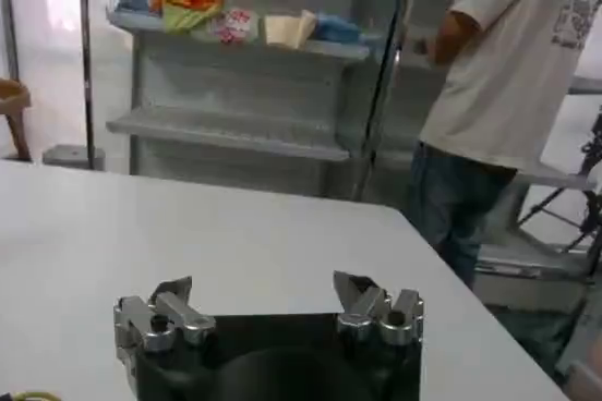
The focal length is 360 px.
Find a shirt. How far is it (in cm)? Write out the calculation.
Location: (491, 119)
Opposite edges: (454, 60), (568, 87)
Size in the image = √((568 − 454)² + (87 − 60)²) = 117 px
Actual size ≈ 29.4 cm
Depth = focal length × actual size ÷ size in the image = 360 × 29.4 ÷ 117 = 90.5 cm
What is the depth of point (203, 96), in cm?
160.9
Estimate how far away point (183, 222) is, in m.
0.517
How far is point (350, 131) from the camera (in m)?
1.412
